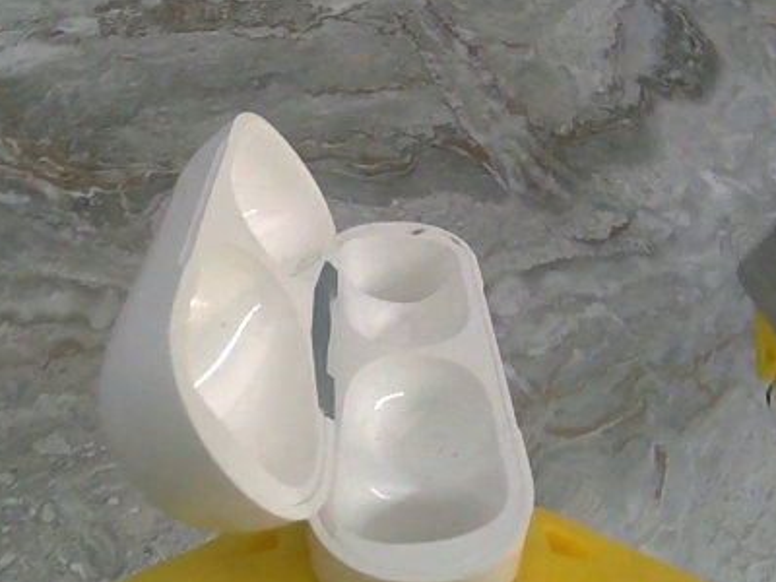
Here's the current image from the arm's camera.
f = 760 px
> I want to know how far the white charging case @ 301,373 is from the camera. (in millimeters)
75 millimeters.
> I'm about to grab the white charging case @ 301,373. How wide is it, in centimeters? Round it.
4 centimeters or so.
